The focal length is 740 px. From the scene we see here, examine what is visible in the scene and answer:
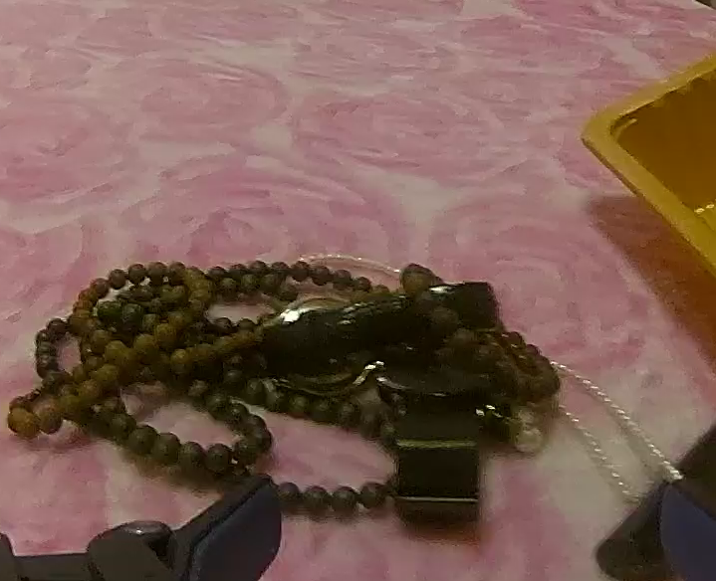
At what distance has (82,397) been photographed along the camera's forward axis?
20.7 centimetres

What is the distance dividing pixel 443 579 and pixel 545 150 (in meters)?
0.270

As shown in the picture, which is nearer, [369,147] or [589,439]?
[589,439]

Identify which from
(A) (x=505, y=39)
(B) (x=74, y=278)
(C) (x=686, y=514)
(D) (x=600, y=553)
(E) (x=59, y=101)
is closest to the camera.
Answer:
(C) (x=686, y=514)

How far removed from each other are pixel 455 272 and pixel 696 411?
0.108 meters

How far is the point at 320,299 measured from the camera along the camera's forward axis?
27.2 cm

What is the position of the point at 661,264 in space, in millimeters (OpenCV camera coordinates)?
(132, -12, 305)

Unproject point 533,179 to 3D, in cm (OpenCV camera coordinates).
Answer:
(8.7, -5.6, 36.2)

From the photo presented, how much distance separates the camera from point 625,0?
670mm

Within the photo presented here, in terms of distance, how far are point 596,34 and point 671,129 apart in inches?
12.08

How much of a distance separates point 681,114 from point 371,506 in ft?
0.744

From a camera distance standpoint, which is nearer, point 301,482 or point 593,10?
point 301,482

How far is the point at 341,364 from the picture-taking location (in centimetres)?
23.0

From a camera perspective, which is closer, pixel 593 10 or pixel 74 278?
pixel 74 278

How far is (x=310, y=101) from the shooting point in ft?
1.408

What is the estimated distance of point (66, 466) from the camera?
0.667 ft

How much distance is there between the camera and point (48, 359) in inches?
8.92

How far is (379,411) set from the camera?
0.731ft

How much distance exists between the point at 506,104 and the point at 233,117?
0.165m

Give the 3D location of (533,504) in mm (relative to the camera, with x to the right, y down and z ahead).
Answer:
(49, 61, 202)

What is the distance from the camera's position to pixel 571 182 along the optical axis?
1.186 feet

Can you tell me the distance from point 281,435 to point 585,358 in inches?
4.33

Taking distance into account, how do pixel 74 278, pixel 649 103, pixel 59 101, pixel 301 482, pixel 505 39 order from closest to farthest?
pixel 301 482 < pixel 74 278 < pixel 649 103 < pixel 59 101 < pixel 505 39
